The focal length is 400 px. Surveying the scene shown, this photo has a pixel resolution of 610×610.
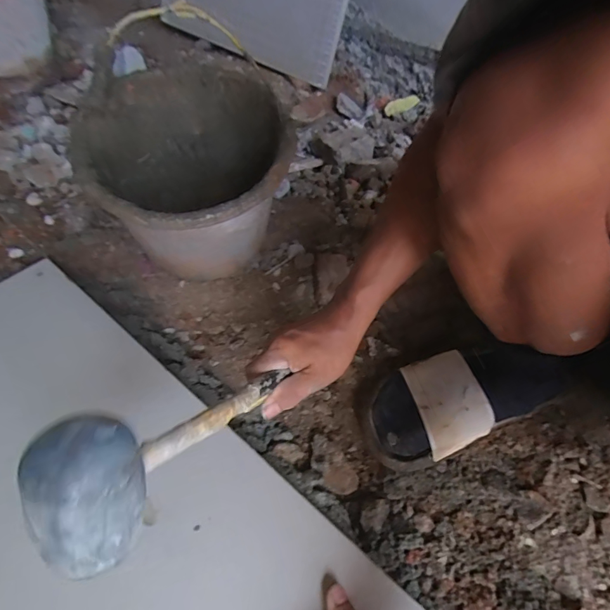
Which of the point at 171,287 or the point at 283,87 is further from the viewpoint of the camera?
the point at 283,87

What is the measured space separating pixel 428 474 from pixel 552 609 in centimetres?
15.2

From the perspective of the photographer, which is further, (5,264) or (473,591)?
(5,264)

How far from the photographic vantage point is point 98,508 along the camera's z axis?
200 mm

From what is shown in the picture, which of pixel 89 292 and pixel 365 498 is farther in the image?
pixel 89 292

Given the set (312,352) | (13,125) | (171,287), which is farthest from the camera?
(13,125)

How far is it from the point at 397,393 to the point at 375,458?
0.078 meters

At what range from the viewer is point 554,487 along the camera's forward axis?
45.9 cm

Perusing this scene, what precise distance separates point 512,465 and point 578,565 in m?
0.105

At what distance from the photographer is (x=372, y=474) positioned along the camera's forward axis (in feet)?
1.482

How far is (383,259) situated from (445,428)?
0.654ft

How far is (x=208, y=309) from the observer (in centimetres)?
57.2

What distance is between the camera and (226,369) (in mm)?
527

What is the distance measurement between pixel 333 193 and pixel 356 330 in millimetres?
461

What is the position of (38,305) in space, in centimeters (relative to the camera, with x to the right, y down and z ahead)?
(-35.0, 0.1, 53.2)

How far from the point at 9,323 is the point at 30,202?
12.71 inches

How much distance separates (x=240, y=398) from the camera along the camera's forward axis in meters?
0.321

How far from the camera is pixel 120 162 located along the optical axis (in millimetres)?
545

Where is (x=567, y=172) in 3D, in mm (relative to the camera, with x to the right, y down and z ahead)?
(119, -60, 183)

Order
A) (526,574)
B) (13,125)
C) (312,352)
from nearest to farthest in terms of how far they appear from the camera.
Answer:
1. (312,352)
2. (526,574)
3. (13,125)

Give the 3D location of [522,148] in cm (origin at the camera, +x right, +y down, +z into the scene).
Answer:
(9.9, -7.2, 18.5)

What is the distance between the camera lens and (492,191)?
0.204 meters

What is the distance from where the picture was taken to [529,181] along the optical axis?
19.2cm
